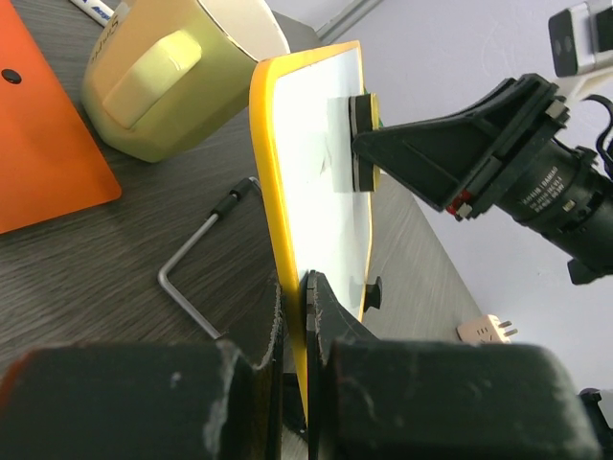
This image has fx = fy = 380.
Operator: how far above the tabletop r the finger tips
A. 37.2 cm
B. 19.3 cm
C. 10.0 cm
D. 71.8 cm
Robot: C.
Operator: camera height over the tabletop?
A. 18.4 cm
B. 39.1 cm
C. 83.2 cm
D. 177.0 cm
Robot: A.
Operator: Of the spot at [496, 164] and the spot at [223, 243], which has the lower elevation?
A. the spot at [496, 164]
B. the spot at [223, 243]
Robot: B.
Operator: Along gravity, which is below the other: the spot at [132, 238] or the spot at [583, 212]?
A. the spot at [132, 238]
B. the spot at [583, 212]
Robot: A.
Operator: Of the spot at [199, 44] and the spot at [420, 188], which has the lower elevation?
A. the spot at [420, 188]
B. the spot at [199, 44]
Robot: B.
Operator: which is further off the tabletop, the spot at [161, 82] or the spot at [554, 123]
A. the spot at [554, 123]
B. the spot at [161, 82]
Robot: A.
